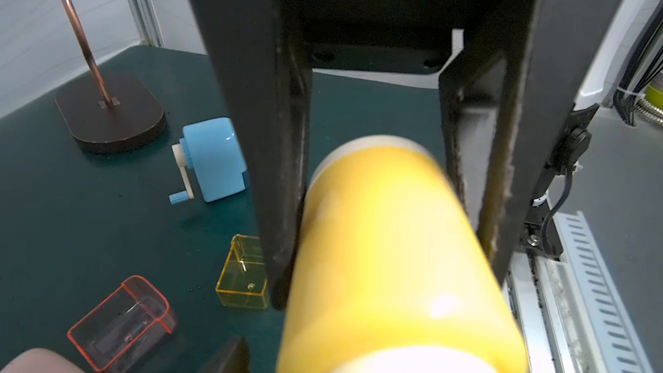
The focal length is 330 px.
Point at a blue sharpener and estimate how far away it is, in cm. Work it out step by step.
Location: (213, 159)
Edges: (204, 121), (208, 202)
Apparent size = sqrt((208 - 204)**2 + (202 - 121)**2) = 81 px
Actual size ~ 8.9 cm
Depth = focal length * actual size / apparent size = 330 * 8.9 / 81 = 36.3 cm
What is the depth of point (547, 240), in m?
0.380
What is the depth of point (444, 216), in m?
0.074
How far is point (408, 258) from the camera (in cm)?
6.3
